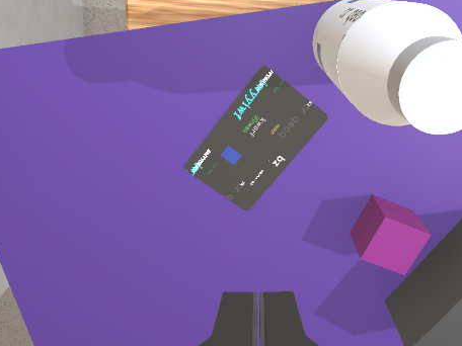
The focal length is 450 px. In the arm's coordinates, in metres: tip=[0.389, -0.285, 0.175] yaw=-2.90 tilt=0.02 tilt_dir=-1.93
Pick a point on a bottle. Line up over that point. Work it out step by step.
Bottle: at (403, 64)
Going straight down, the gripper lands at: (253, 149)
Error right in the image ≈ 0.046 m
Error up in the image ≈ 0.075 m
Image right, in the arm's axes = (cos(yaw), sin(yaw)) = (cos(-2.90), sin(-2.90)) = (-0.971, -0.239)
Image up, in the arm's axes = (-sin(yaw), cos(yaw)) = (0.239, -0.971)
Move = error right × image right + error up × image up = 0.046 × (-0.971, -0.239) + 0.075 × (0.239, -0.971) = (-0.027, -0.084) m
Goal = tip + move = (0.389, -0.285) + (-0.027, -0.084) = (0.362, -0.369) m
Distance to move = √((-0.027)² + (-0.084)²) = 0.088 m
Lined up to begin with (within 0.02 m)? 0.088 ≥ 0.02, so no
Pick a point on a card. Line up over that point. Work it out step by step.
Card: at (255, 139)
Going straight down, the gripper lands at: (253, 149)
Error right in the image ≈ 0.001 m
Error up in the image ≈ 0.007 m
Image right, in the arm's axes = (cos(yaw), sin(yaw)) = (cos(-2.90), sin(-2.90)) = (-0.971, -0.239)
Image up, in the arm's axes = (-sin(yaw), cos(yaw)) = (0.239, -0.971)
Move = error right × image right + error up × image up = 0.001 × (-0.971, -0.239) + 0.007 × (0.239, -0.971) = (0.001, -0.007) m
Goal = tip + move = (0.389, -0.285) + (0.001, -0.007) = (0.390, -0.292) m
Distance to move = √(0.001² + (-0.007)²) = 0.007 m
Lined up to begin with (within 0.02 m)? 0.007 < 0.02, so yes
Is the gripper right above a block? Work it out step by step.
Block: at (389, 235)
Going straight down, the gripper lands at: (253, 149)
Error right in the image ≈ 0.084 m
Error up in the image ≈ -0.047 m
Image right, in the arm's axes = (cos(yaw), sin(yaw)) = (cos(-2.90), sin(-2.90)) = (-0.971, -0.239)
Image up, in the arm's axes = (-sin(yaw), cos(yaw)) = (0.239, -0.971)
Move = error right × image right + error up × image up = 0.084 × (-0.971, -0.239) + (-0.047) × (0.239, -0.971) = (-0.093, 0.026) m
Goal = tip + move = (0.389, -0.285) + (-0.093, 0.026) = (0.296, -0.259) m
Distance to move = √((-0.093)² + 0.026²) = 0.097 m
Lined up (within 0.02 m)? 0.097 ≥ 0.02, so no
